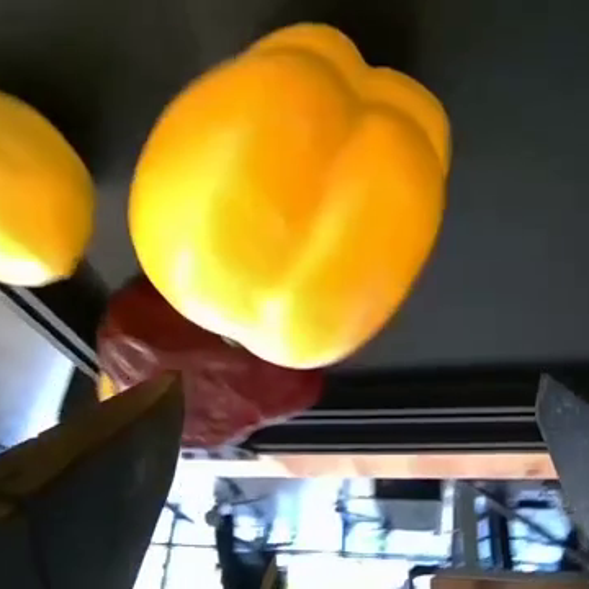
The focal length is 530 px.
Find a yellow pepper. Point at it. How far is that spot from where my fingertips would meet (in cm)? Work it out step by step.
Where the fingertips would meet: pixel (366, 392), depth ≈ 11.0 cm
Yellow pepper: pixel (287, 187), depth ≈ 10.8 cm
Forward = object depth - fingertip depth = 10.8 - 11.0 = -0.2 cm
Right of the fingertips ≈ -1.6 cm
Down from the fingertips ≈ -4.2 cm
Total distance = √(forward² + right² + down²) = √((-0.2)² + (-1.6)² + (-4.2)²) = 4.5 cm
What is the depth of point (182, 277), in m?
0.117
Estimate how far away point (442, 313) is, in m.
0.246
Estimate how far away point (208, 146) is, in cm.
10.6
